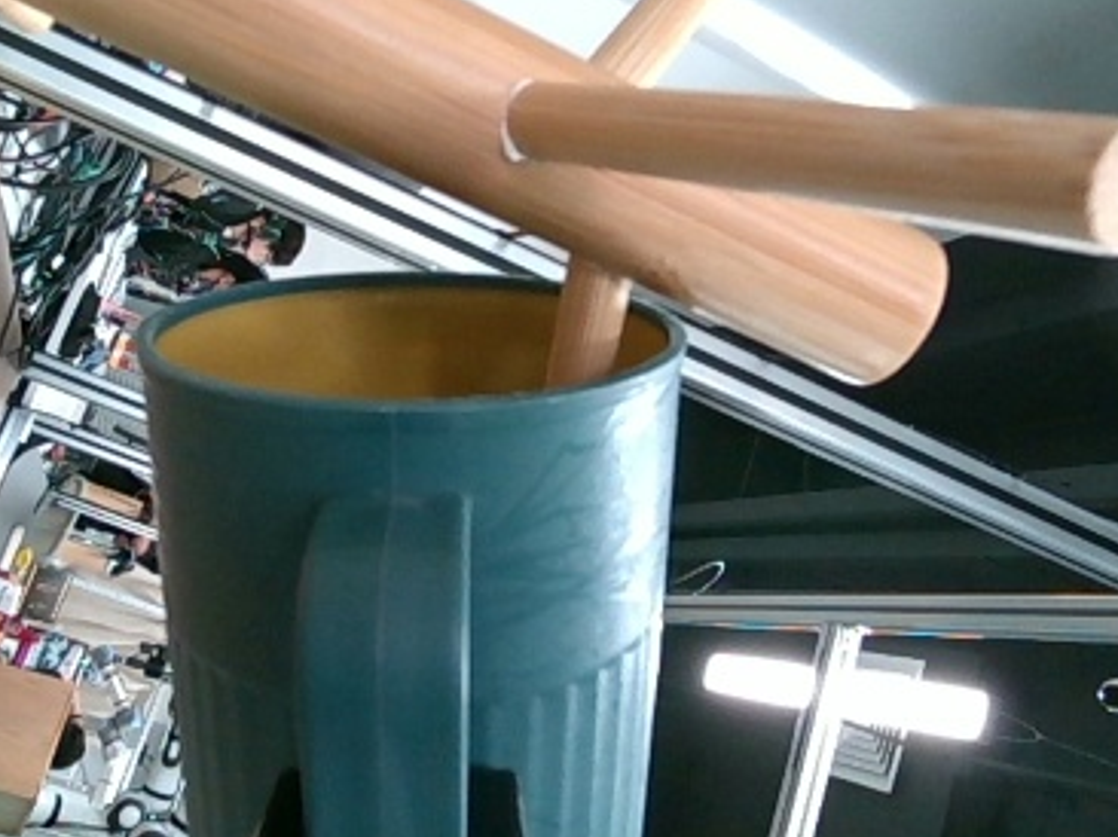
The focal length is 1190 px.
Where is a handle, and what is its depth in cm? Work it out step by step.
Position in the image: (383, 581)
Edge pixels: (308, 796), (464, 797)
Span in pixels = √((464 - 308)² + (797 - 796)²) = 156 px
Physical span ≈ 1.6 cm
Distance from the camera = focal length × physical span / span in pixels = 1190 × 1.6 / 156 = 12.2 cm
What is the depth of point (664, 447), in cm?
15.5
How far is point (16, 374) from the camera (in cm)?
189.9
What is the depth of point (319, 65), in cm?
14.4
